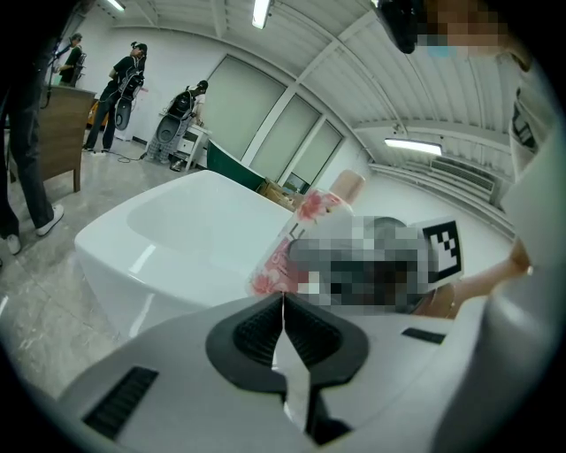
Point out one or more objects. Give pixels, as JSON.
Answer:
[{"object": "bathtub", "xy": [177, 230]}, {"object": "bottle", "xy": [304, 221]}]

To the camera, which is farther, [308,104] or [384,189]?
[384,189]

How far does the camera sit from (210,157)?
2.076 metres

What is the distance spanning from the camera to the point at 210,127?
93.67 inches

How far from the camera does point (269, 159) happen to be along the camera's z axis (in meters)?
3.078

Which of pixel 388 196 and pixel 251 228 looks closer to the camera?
pixel 251 228

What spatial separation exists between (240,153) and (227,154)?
0.827m

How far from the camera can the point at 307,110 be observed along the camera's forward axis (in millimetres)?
2669

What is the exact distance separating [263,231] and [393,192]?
13.201ft

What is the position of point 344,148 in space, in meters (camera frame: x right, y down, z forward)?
(1.704, -2.165, 3.202)

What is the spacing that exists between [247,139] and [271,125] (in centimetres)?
64.1

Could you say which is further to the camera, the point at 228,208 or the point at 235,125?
the point at 235,125

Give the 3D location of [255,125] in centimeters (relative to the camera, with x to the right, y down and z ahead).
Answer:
(-64.3, -234.1, 262.5)

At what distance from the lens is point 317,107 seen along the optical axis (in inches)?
101.67

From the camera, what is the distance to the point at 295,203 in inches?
84.39

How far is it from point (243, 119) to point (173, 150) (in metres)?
1.658

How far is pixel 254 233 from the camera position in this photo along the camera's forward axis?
85.9cm

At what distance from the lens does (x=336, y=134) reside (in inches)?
121.90
